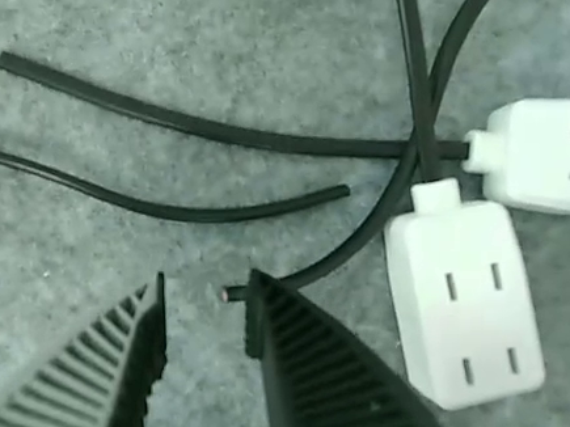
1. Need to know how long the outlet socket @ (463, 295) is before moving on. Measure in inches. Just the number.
2.2
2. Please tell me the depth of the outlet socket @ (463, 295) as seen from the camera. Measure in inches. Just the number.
5.8
